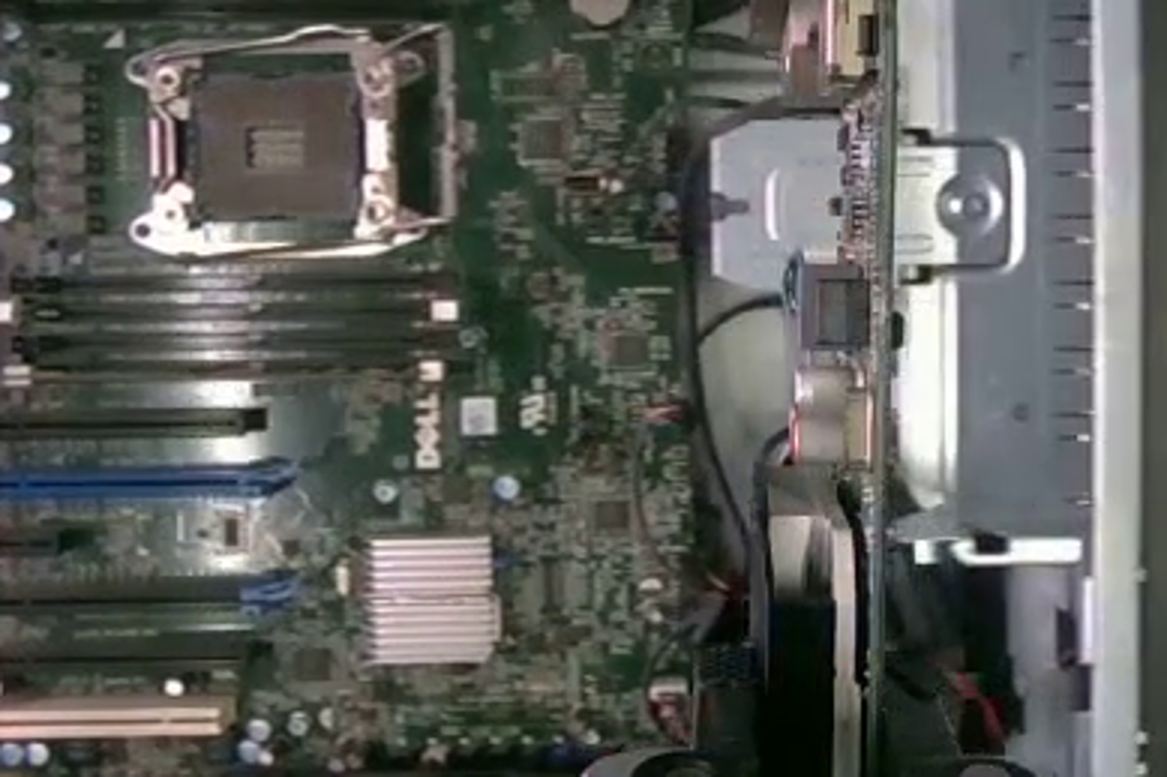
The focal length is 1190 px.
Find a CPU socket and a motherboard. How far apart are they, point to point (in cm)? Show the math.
CPU socket: pixel (280, 133), depth ≈ 40.8 cm
Motherboard: pixel (262, 328), depth ≈ 41.0 cm
Difference in the image plane ≈ 6.8 cm
Depth difference = 41.0 - 40.8 = 0.2 cm
Distance = √(difference in the image plane² + depth difference²) = √(6.8² + 0.2²) = 6.8 cm
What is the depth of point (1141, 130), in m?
0.270
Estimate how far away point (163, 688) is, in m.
0.413
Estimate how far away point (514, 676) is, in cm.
41.8
